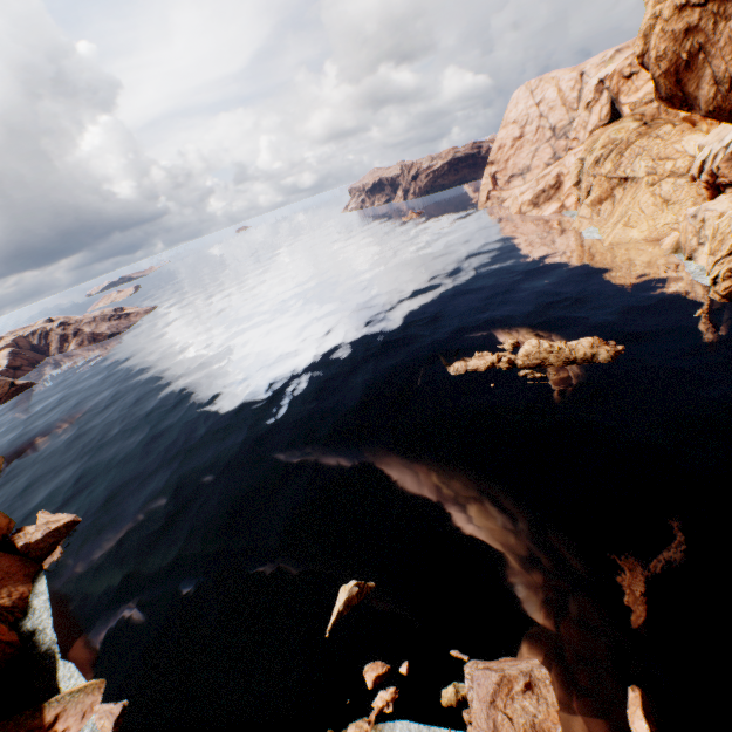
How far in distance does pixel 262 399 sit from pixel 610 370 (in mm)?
42683

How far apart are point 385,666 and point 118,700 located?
18.5m

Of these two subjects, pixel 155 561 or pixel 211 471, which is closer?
pixel 155 561

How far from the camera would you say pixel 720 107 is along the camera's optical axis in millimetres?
15839

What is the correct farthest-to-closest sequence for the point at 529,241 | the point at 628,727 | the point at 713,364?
the point at 529,241, the point at 713,364, the point at 628,727

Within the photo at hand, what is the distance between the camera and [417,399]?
1678 inches

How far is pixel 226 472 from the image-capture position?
138 feet

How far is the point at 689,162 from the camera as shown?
191 feet

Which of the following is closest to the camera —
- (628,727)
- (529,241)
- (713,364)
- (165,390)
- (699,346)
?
(628,727)

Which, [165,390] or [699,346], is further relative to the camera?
[165,390]

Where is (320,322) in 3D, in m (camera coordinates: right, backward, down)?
(-9.01, -73.84, -8.56)

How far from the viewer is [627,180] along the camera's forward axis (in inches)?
2586

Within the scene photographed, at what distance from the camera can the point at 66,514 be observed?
146 ft

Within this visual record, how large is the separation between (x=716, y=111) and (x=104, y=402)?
8939cm

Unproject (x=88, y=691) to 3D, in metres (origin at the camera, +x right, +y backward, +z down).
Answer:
(-18.88, -25.24, 22.13)

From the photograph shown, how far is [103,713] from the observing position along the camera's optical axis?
2392cm

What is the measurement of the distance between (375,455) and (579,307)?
110 feet

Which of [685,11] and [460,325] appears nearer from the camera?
[685,11]

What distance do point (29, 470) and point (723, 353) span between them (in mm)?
89998

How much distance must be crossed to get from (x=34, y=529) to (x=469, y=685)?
155 ft

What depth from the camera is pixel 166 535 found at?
3640cm

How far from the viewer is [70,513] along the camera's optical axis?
44.6 m

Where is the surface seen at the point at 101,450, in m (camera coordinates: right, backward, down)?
(-40.04, -56.31, 12.74)
